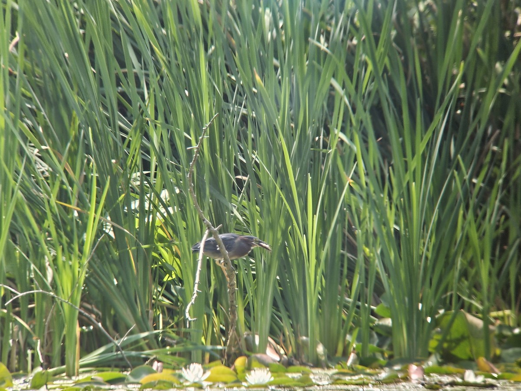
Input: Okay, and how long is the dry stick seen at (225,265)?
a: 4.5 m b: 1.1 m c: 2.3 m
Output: b: 1.1 m
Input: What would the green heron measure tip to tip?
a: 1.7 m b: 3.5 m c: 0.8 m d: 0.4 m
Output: d: 0.4 m
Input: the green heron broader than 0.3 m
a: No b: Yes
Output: a: No
